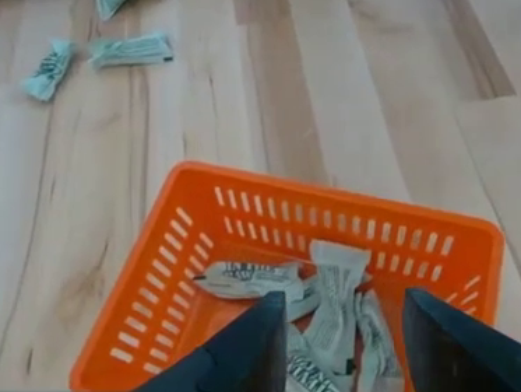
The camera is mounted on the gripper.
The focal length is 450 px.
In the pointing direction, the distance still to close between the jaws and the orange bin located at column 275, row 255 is 5.3 inches.
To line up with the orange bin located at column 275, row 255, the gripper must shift left.
